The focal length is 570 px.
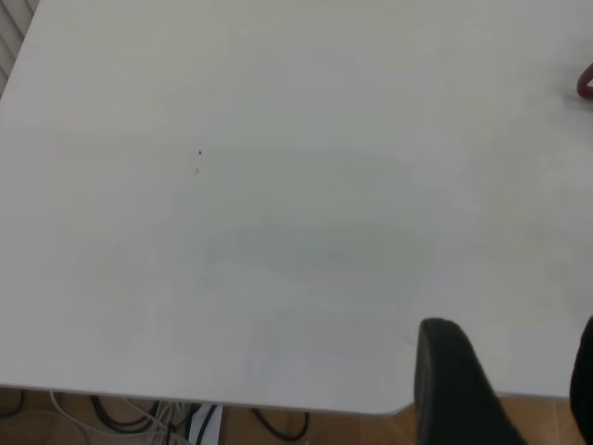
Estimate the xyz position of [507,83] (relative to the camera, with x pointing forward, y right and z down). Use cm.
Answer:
(58.2, 20.8, -14.8)

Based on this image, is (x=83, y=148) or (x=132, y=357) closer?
(x=132, y=357)

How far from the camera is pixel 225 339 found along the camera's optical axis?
1.529 feet

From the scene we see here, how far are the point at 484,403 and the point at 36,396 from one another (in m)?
1.419

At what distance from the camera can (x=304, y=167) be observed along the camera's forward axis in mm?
542

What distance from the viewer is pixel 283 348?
0.462m

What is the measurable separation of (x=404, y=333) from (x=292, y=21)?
36.6 centimetres

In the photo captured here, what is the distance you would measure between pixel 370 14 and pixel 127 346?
0.430 meters

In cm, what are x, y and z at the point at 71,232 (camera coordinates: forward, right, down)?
(51.5, -20.8, 0.3)

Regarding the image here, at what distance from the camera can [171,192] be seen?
53.2 cm

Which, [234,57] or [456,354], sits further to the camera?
[234,57]

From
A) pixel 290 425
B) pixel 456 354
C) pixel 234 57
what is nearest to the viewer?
pixel 456 354

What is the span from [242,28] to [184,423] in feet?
3.052

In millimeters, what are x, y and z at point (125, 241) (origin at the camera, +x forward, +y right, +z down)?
(509, -158, 11)

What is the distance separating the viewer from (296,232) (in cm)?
51.0

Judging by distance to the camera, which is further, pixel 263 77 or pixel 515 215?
pixel 263 77

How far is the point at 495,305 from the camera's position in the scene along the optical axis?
0.475 m

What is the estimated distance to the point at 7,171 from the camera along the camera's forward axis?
54.6 centimetres

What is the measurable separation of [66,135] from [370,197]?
0.304 meters

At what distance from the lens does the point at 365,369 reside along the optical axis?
0.453m

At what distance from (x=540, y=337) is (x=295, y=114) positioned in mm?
305

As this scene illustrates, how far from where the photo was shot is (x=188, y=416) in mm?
1268

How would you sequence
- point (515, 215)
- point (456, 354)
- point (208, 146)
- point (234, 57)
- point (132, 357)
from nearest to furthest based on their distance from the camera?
1. point (456, 354)
2. point (132, 357)
3. point (515, 215)
4. point (208, 146)
5. point (234, 57)
